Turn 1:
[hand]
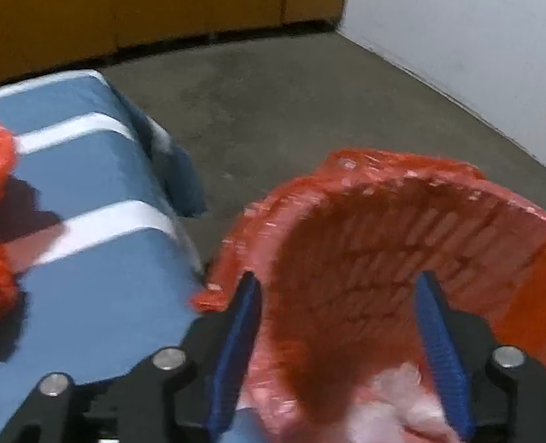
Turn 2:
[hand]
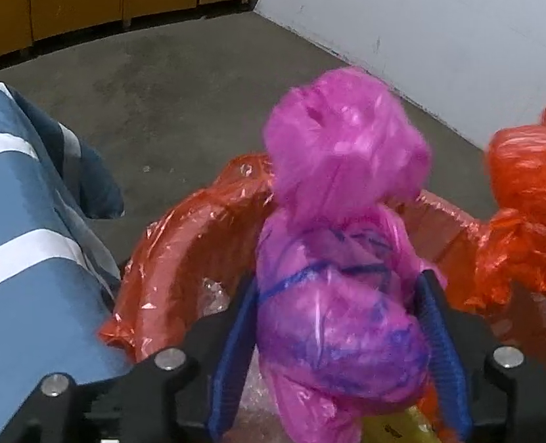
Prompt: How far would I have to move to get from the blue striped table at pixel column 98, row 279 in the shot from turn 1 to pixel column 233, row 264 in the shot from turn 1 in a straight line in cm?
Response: The blue striped table at pixel column 98, row 279 in the shot from turn 1 and pixel column 233, row 264 in the shot from turn 1 sit about 8.2 centimeters from each other.

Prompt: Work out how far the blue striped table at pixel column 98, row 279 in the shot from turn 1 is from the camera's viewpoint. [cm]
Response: Looking through the camera, the blue striped table at pixel column 98, row 279 in the shot from turn 1 is about 22.1 centimeters away.

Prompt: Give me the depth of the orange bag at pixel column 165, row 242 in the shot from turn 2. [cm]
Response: The distance from the camera to the orange bag at pixel column 165, row 242 in the shot from turn 2 comes out to 24.9 centimeters.

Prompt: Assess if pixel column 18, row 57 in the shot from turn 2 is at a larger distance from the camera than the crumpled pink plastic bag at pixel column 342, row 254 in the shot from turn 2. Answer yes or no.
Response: yes

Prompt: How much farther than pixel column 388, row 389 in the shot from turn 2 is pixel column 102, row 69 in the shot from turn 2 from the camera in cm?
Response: Relative to the camera, pixel column 102, row 69 in the shot from turn 2 is deeper than pixel column 388, row 389 in the shot from turn 2 by 126.0 centimeters.

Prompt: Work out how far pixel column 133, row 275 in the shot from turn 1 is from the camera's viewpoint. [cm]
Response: The distance between the lens and pixel column 133, row 275 in the shot from turn 1 is 22.6 centimeters.

